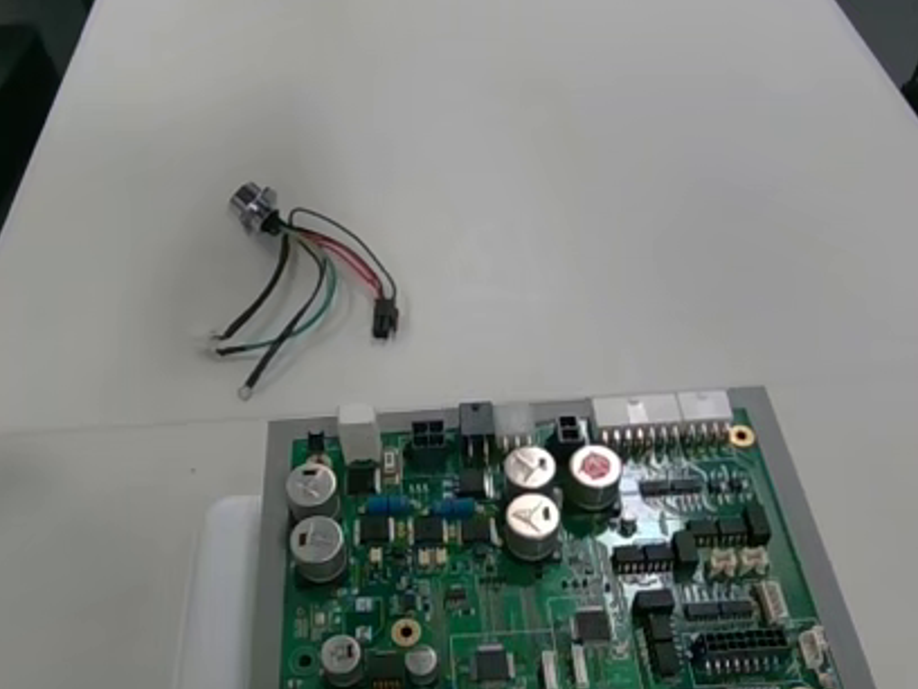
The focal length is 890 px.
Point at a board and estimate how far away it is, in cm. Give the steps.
Location: (617, 665)
Opposite edges: (284, 619), (812, 600)
Size in the image = √((812 - 284)² + (619 - 600)²) = 528 px
True size ≈ 17.2 cm
Distance = focal length · true size / size in the image = 890 · 17.2 / 528 = 29.0 cm
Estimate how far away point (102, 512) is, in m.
0.495
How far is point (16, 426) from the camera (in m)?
0.544
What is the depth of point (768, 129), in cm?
68.3
